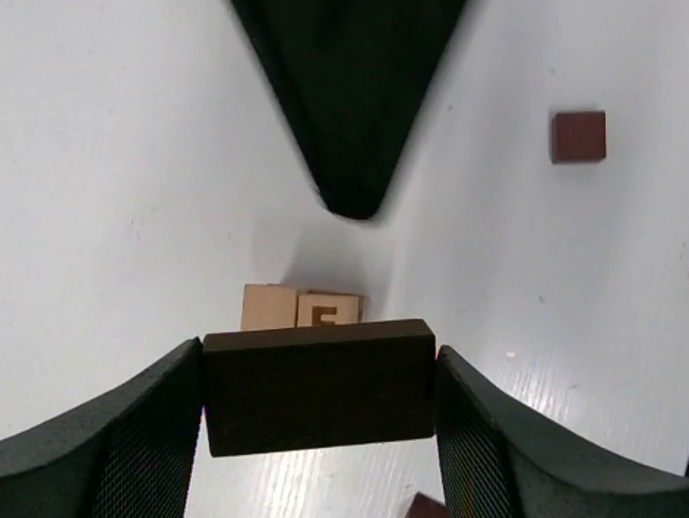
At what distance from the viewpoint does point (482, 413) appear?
0.096 meters

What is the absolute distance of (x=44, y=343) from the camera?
15.95 inches

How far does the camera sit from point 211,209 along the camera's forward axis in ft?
1.294

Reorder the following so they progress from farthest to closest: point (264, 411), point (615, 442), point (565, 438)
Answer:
point (615, 442), point (264, 411), point (565, 438)

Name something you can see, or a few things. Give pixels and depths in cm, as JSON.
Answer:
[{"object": "dark brown brick", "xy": [318, 388], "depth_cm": 14.2}]

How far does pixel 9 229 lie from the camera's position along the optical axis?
413 millimetres

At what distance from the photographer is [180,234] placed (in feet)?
1.300

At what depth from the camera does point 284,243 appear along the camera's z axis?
387 millimetres

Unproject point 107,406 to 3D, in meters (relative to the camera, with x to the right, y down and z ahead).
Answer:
(-0.041, 0.026, 0.098)

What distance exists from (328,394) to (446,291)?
241 mm

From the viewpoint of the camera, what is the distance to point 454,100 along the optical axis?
378 mm

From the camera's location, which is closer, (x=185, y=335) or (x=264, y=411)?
(x=264, y=411)

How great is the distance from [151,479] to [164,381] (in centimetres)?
1.9

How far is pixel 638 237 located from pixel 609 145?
0.061 meters

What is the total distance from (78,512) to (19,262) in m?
0.392

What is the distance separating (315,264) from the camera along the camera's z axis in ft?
1.259

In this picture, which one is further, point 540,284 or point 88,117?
point 88,117

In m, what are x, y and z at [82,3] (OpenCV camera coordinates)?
(-0.187, -0.182, 0.414)
